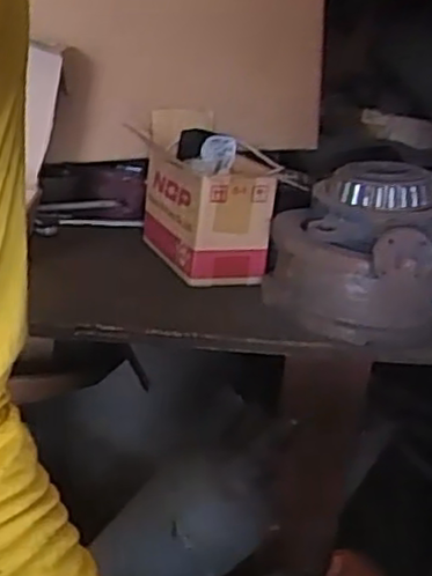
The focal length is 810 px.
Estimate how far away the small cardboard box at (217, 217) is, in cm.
110.0
